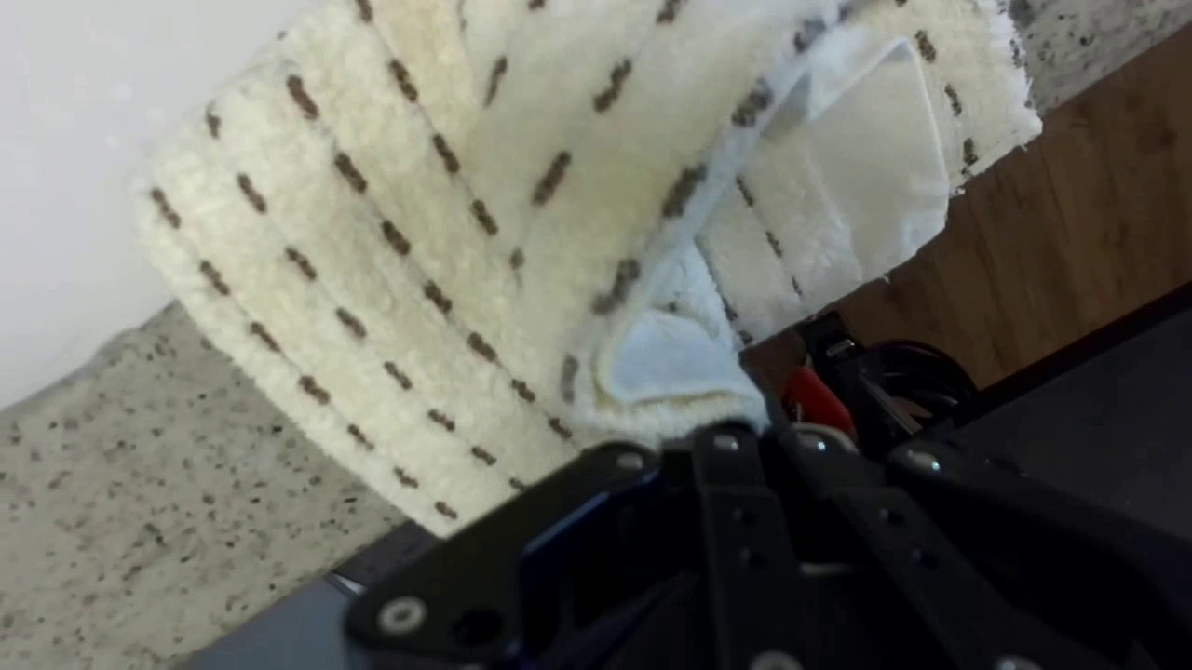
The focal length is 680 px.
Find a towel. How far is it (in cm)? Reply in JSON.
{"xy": [630, 166], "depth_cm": 13.8}
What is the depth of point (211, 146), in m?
0.159
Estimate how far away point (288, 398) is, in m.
0.186
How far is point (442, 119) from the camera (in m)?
0.165
